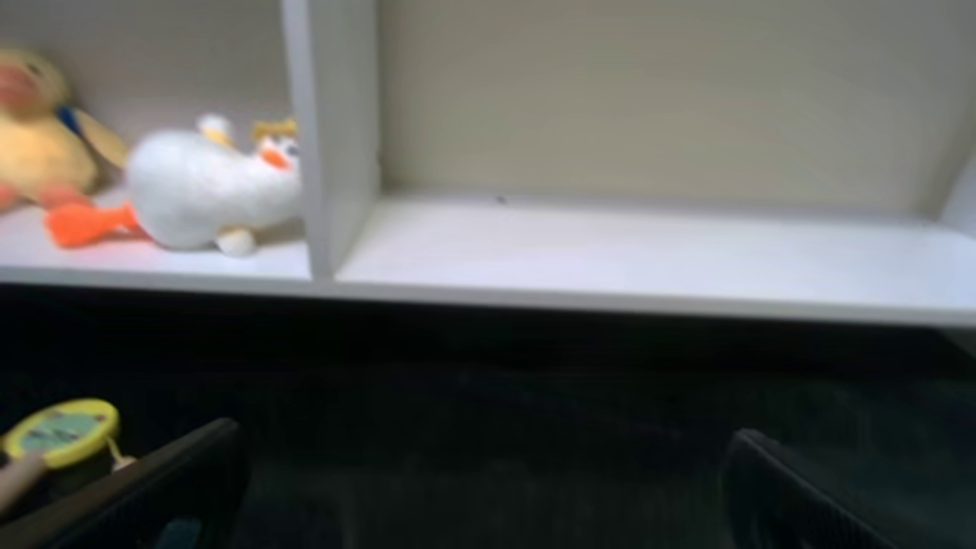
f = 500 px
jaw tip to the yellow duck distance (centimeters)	43.2
